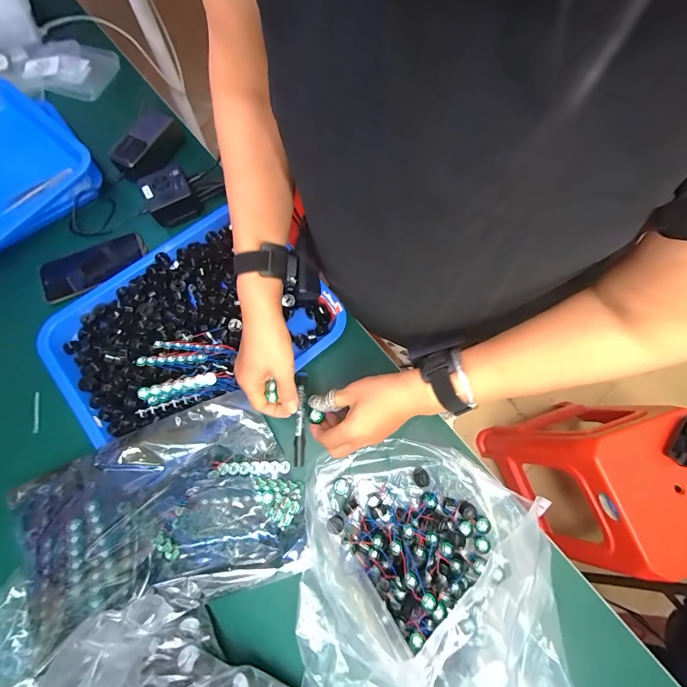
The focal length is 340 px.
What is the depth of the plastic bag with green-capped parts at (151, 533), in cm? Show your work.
Edge pixels: (25, 599), (303, 486)
Real span across the line of sight: about 36.7 cm
Apparent span = sqrt((303 - 25)^2 + (599 - 486)^2) = 300 px
Depth = focal length * real span / apparent span = 340 * 36.7 / 300 = 41.6 cm
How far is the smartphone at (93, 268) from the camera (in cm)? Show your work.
Edge pixels: (42, 286), (145, 248)
Real span across the line of sight: about 17.5 cm
Apparent span = sqrt((145 - 42)^2 + (286 - 248)^2) = 110 px
Depth = focal length * real span / apparent span = 340 * 17.5 / 110 = 54.1 cm
